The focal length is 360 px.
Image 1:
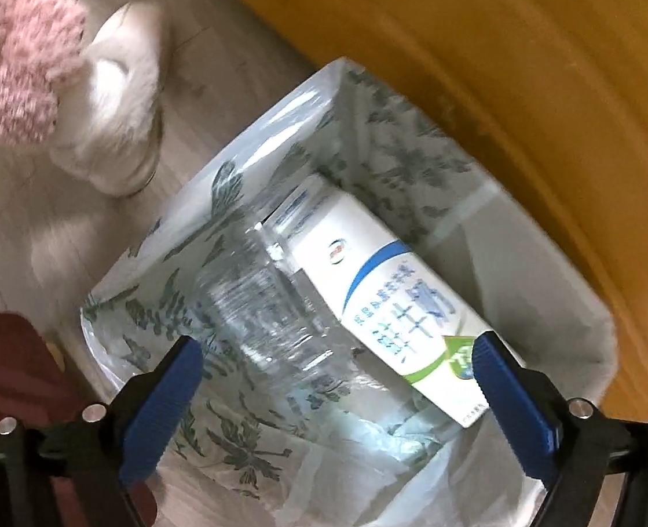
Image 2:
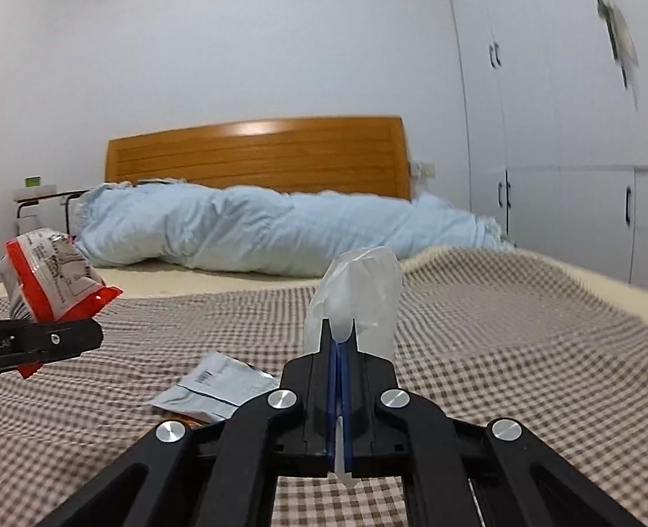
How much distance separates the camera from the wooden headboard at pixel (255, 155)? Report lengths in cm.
about 187.0 cm
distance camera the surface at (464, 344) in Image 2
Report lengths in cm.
about 43.8 cm
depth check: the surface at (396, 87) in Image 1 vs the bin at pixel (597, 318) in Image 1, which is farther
the surface at (396, 87) in Image 1
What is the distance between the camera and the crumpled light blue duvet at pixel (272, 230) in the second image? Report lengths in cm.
about 85.9 cm
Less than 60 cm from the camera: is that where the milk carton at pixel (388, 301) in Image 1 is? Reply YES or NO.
YES
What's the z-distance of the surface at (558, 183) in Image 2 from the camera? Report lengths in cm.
about 124.3 cm
